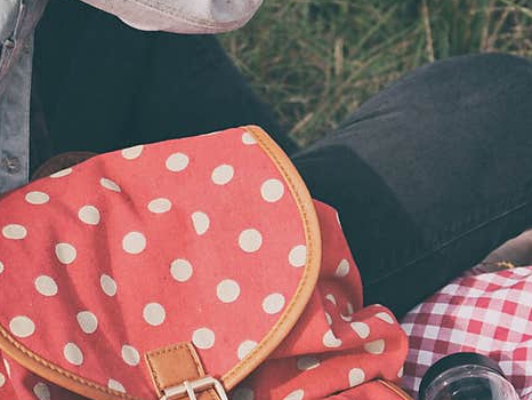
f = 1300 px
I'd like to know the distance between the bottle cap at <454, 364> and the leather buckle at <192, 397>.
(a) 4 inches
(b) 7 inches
(b) 7 inches
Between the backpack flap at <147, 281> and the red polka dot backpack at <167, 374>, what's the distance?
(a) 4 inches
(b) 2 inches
(b) 2 inches
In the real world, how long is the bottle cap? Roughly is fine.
2 inches
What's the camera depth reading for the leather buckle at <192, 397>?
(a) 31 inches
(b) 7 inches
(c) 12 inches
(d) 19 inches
(a) 31 inches
